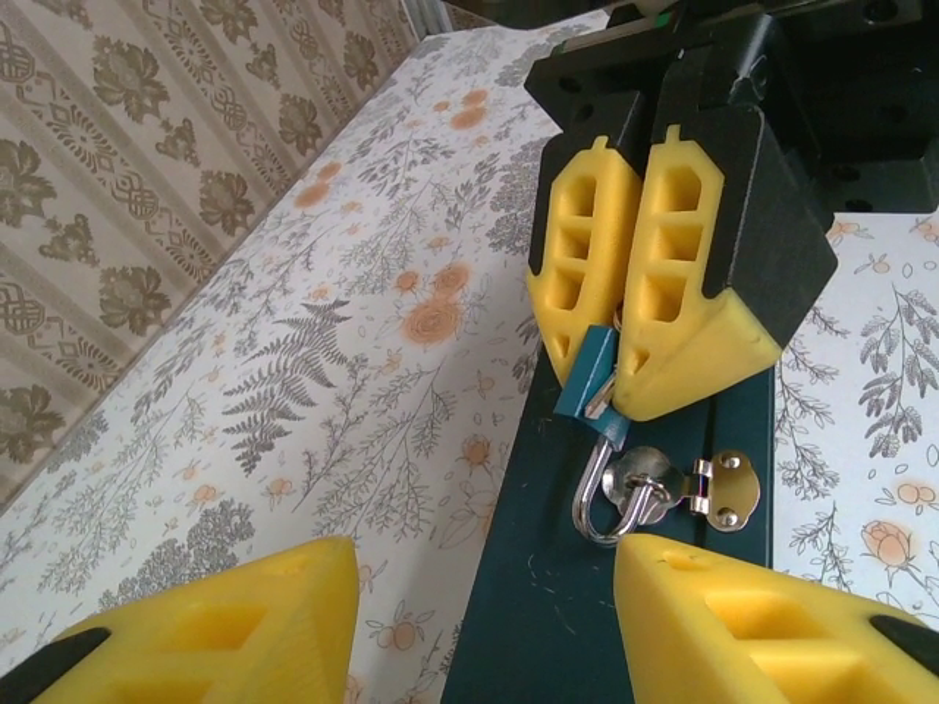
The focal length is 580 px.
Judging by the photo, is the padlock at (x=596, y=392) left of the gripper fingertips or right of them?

Right.

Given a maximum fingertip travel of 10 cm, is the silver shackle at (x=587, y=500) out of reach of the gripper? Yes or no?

No.

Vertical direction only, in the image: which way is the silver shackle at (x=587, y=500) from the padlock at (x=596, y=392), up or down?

Down.

